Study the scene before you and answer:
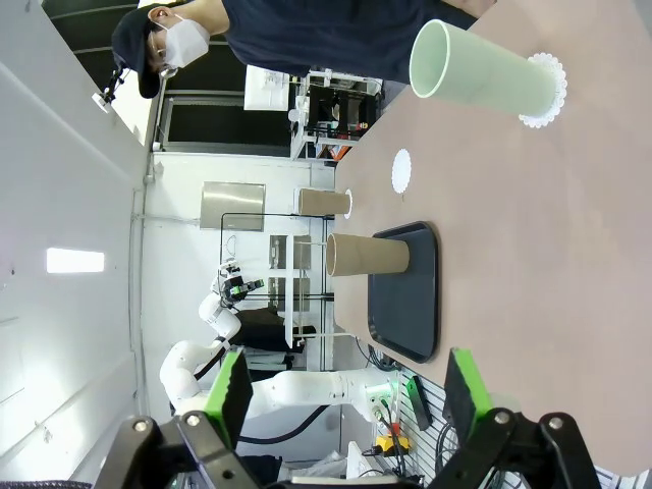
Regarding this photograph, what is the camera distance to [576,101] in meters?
0.307

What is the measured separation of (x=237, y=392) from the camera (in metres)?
0.123

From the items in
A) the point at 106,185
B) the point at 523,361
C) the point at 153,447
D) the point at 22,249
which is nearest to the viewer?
the point at 153,447

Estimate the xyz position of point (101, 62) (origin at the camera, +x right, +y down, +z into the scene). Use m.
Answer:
(-2.783, -2.385, 3.435)

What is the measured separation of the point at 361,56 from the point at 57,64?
234.7 centimetres

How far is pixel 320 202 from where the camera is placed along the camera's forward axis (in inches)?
44.65

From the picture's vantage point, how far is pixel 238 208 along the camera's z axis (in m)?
4.548

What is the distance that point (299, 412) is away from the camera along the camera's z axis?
423.7 cm

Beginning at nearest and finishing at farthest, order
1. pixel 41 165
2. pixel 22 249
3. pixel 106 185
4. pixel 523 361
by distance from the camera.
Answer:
pixel 523 361 → pixel 22 249 → pixel 41 165 → pixel 106 185

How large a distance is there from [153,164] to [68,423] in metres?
3.365

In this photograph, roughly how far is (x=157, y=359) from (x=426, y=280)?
4.516m

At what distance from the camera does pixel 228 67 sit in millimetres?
4723

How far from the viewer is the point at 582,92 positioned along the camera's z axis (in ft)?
0.970

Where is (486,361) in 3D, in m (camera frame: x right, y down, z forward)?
(0.226, 0.149, 0.470)

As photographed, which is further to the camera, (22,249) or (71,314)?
(71,314)

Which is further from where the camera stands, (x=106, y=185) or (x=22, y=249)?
(x=106, y=185)

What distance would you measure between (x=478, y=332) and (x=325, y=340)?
438.0 centimetres

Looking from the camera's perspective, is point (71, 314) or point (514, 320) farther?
point (71, 314)

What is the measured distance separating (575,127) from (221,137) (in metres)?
4.928

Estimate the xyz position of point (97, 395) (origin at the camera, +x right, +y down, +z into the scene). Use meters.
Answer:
(-2.131, 1.296, 2.740)

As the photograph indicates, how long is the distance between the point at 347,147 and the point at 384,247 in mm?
3100

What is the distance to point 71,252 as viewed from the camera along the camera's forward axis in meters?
2.455

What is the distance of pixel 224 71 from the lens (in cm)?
471.4
